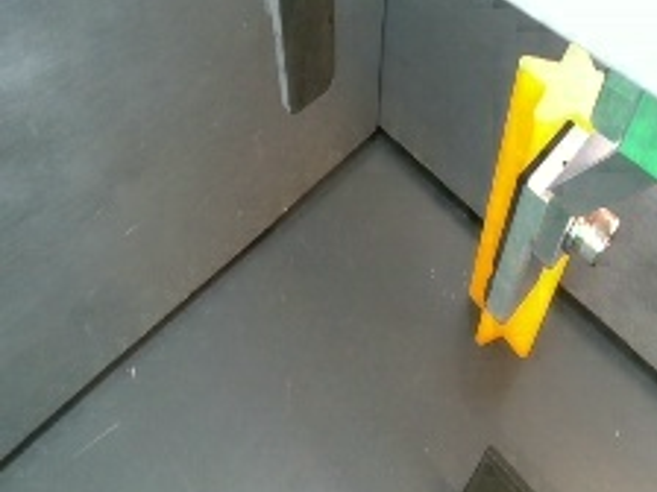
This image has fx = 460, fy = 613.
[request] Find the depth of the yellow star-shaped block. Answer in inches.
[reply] 8.2 inches
